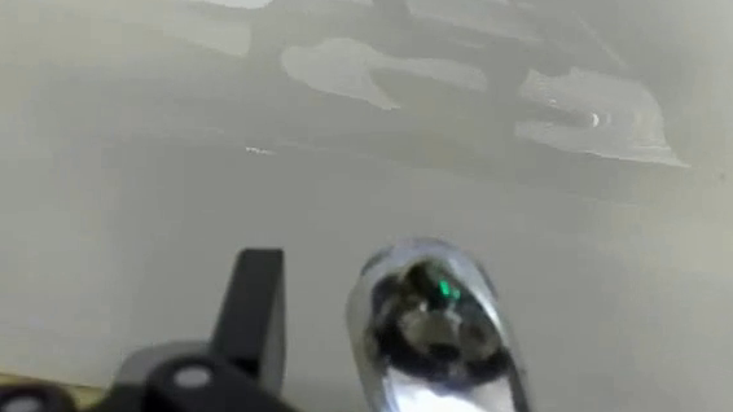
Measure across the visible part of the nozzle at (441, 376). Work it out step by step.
True span ~ 2.7 cm
Edge pixels: (368, 399), (515, 353)
Span in the image = sqrt((515 - 368)**2 + (399 - 353)**2) = 154 px
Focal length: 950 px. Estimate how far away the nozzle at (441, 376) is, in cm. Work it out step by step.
Depth = focal length * true span / span in the image = 950 * 2.7 / 154 = 16.7 cm
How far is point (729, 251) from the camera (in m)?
0.581
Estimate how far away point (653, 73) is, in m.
0.540
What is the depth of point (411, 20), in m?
0.523
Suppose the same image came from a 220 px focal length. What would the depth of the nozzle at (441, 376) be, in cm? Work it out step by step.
Depth = focal length * true span / span in the image = 220 * 2.7 / 154 = 3.9 cm
